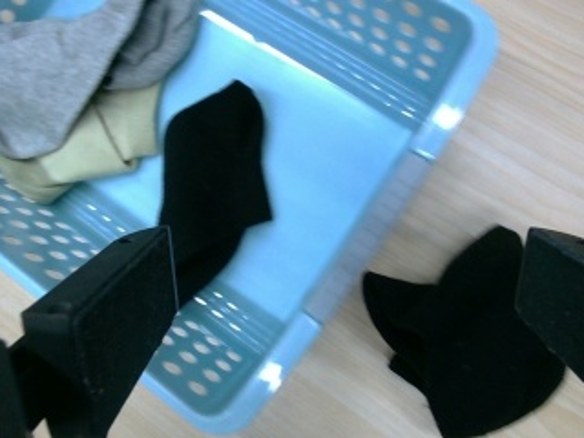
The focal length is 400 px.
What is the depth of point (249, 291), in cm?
24.8
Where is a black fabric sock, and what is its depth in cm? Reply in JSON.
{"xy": [216, 196], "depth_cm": 22.6}
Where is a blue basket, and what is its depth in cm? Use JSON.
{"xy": [362, 70], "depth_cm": 24.7}
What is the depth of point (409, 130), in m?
0.24
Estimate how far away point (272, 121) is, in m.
0.25
